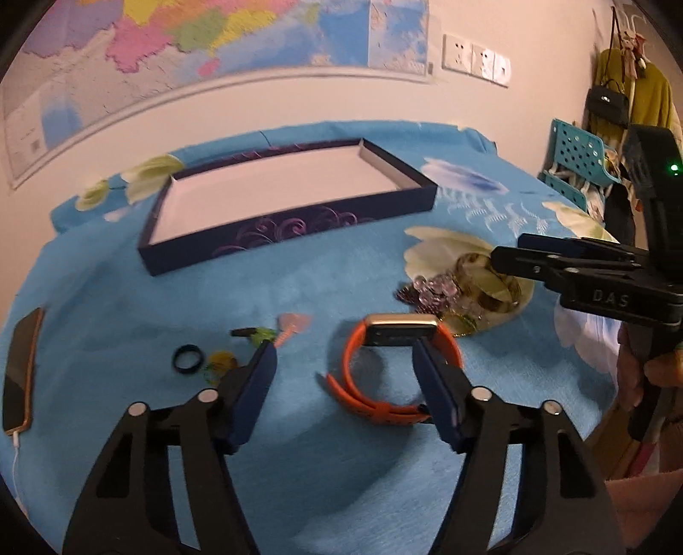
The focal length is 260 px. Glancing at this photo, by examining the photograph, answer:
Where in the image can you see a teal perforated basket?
(577, 157)

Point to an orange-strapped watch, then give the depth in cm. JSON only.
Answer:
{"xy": [400, 331], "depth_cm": 14.2}

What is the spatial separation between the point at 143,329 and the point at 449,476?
0.218 metres

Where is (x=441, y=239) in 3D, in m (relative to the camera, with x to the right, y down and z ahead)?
(0.093, -0.034, 0.236)

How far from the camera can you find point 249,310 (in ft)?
0.562

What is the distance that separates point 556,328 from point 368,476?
0.584 feet

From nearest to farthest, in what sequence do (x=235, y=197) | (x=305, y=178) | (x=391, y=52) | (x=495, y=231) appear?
(x=495, y=231) < (x=235, y=197) < (x=305, y=178) < (x=391, y=52)

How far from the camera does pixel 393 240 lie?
23.1 cm

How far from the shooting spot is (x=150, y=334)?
0.149m

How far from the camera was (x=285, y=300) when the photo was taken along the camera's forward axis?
0.587ft

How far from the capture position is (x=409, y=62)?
381mm

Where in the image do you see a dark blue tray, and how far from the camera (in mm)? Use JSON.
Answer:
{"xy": [295, 224], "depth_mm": 222}

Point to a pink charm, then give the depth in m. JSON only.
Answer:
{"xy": [291, 325], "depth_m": 0.161}

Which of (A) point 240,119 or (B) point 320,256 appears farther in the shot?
(A) point 240,119

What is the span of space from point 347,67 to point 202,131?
0.909 ft

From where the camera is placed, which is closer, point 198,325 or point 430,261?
point 198,325

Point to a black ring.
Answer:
(188, 359)

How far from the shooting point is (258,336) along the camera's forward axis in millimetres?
147

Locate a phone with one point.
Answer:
(18,370)

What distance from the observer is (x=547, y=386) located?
123mm

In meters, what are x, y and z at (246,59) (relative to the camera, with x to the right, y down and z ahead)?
(-0.155, -0.346, 0.292)

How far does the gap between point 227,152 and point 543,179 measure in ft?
3.445

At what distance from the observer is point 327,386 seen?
0.441 feet
